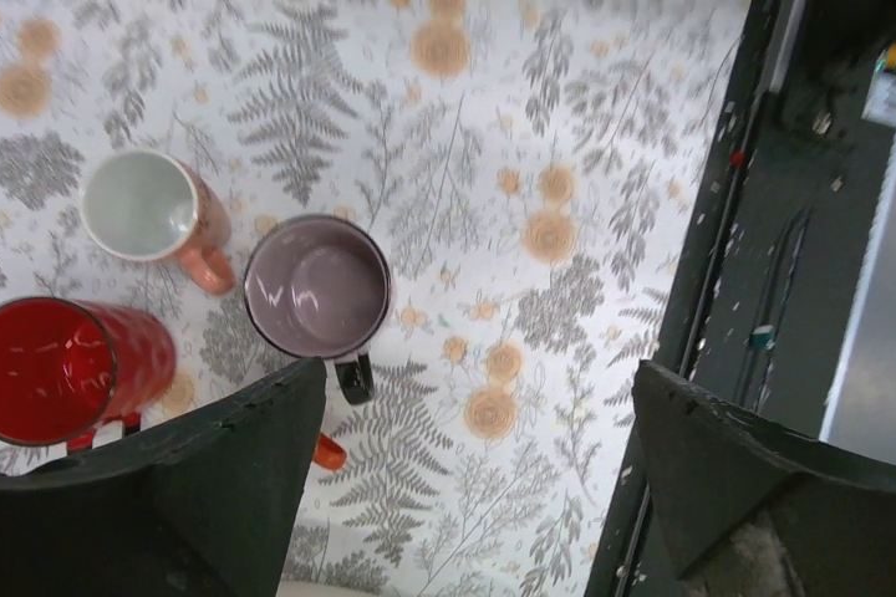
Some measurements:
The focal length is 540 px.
Please say which way the salmon mug at pixel (x=156, y=220) must be moved horizontally for it to be centred in this photo.
Answer: right
For reaching the salmon mug at pixel (x=156, y=220), does the red mug at pixel (x=64, y=361) go up or down in the picture?
Answer: up
Picture the camera frozen in place: which way must the red mug at pixel (x=64, y=361) move to reach the horizontal centre of the image?
Answer: right
